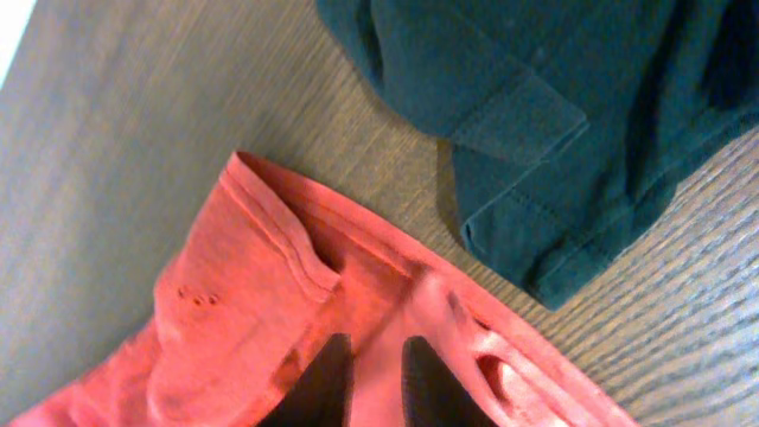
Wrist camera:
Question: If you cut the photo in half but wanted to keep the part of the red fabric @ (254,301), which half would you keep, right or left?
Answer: left

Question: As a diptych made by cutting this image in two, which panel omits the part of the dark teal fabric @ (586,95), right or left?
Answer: left

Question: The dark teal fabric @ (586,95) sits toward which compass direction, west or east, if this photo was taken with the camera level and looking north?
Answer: east

